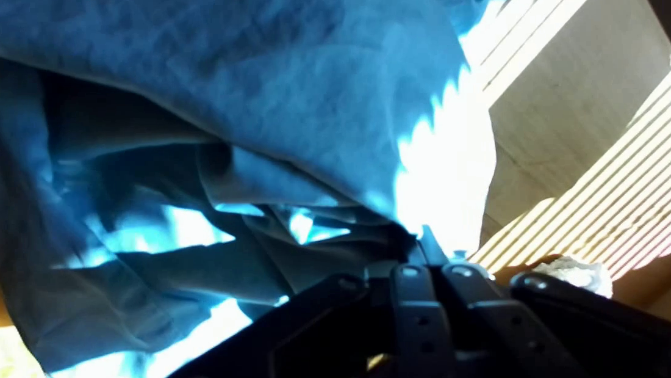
1. depth check: point 440,338 vs point 636,155, which is farther
Return JSON.
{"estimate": "point 636,155"}
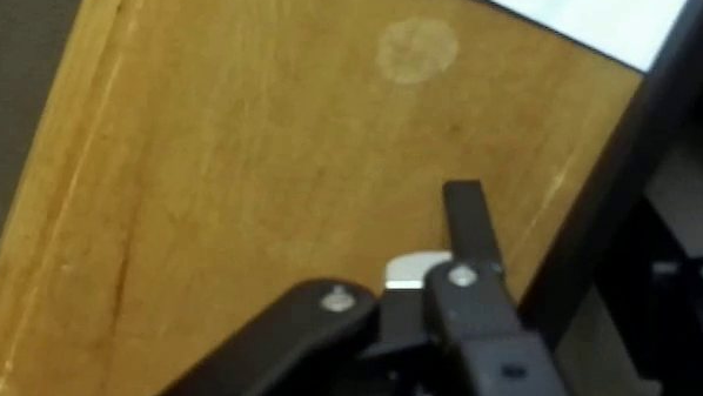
2. depth check: point 454,159 vs point 501,353, which is farther
Return JSON.
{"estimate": "point 454,159"}
